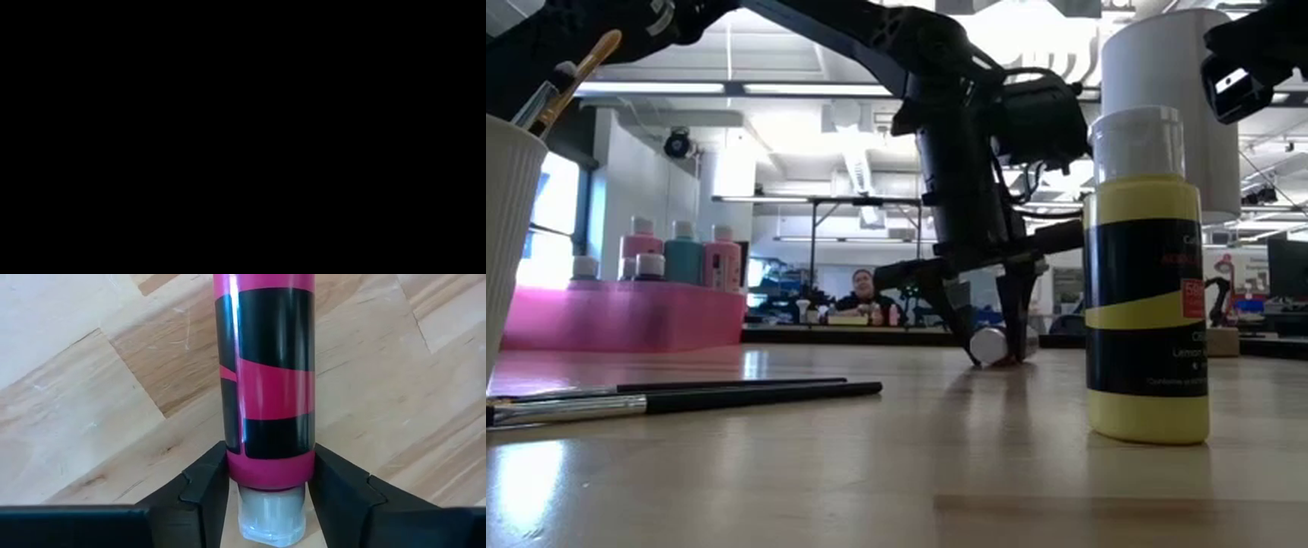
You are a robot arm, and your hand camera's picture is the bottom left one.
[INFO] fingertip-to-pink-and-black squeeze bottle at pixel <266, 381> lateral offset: 0.4 centimeters left
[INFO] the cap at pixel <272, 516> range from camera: 8.4 centimeters
